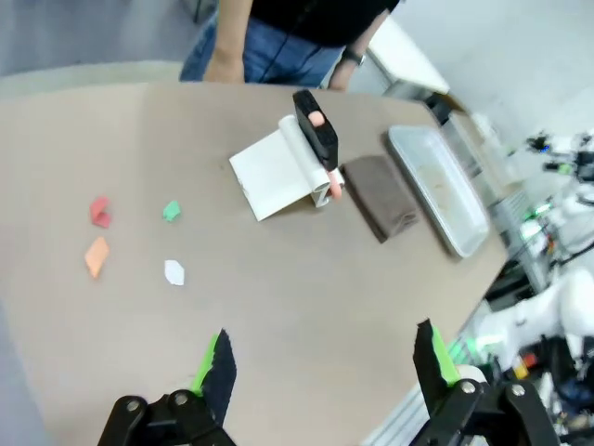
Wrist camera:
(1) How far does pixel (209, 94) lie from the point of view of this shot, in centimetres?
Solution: Estimated at 51.5 centimetres.
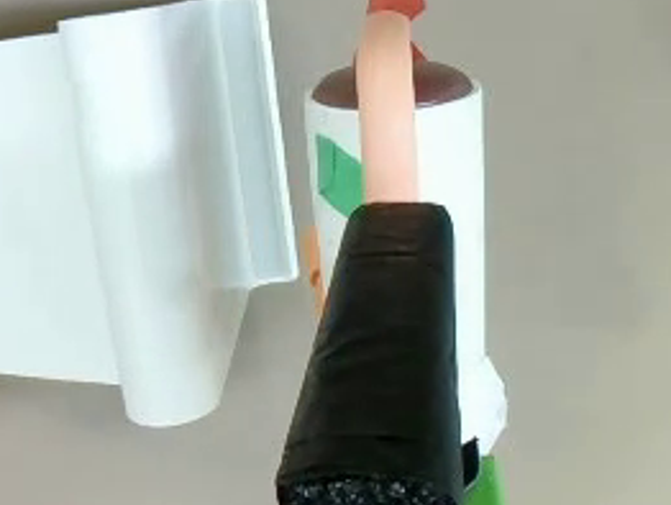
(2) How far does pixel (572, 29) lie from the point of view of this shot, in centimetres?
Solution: Estimated at 41.7 centimetres.
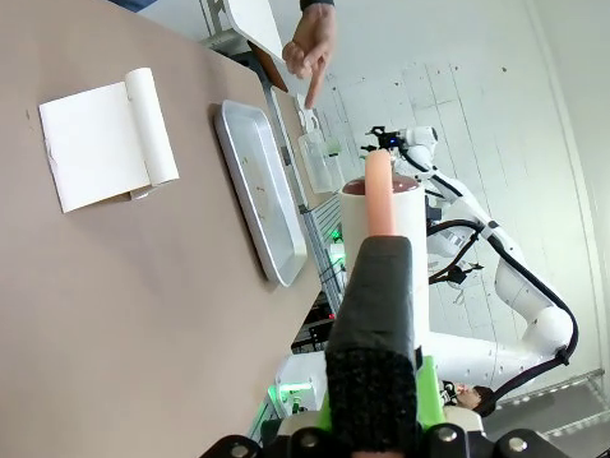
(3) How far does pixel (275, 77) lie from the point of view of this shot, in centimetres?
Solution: Estimated at 363.5 centimetres.
